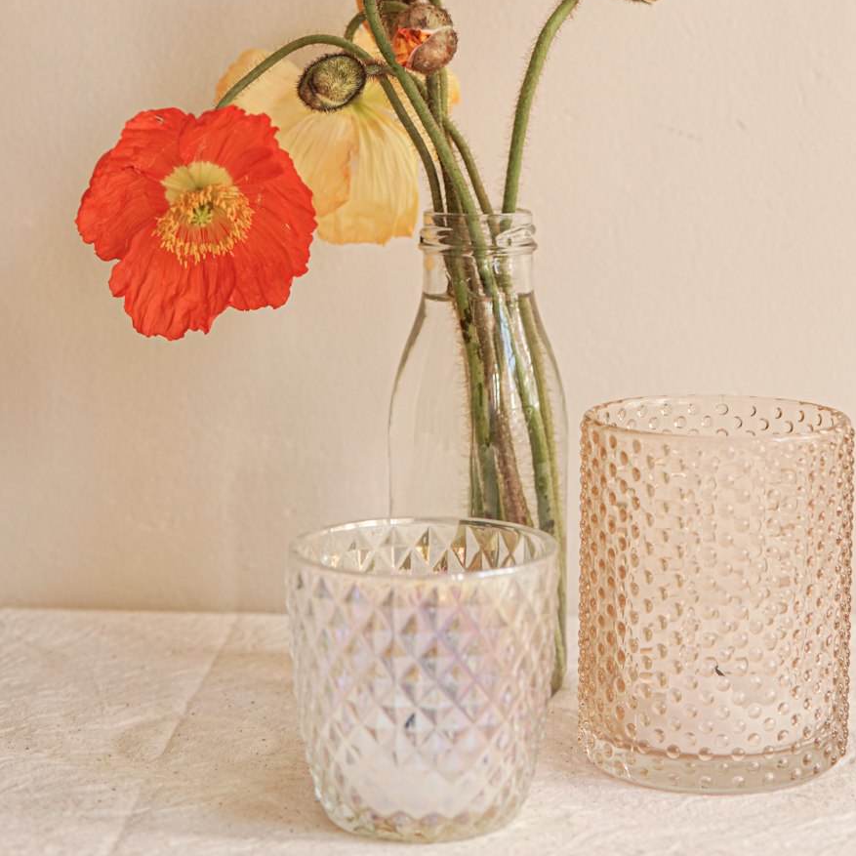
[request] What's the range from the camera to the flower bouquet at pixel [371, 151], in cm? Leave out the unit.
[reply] 74.0
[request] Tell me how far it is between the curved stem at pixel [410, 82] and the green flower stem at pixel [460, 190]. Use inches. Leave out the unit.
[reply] 1.5
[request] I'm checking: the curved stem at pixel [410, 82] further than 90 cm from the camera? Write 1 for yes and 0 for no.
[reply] 0
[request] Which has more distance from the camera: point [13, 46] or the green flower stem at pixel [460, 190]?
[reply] point [13, 46]
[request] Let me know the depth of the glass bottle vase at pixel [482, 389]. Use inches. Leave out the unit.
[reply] 27.4
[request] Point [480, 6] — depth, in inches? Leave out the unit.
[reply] 31.4
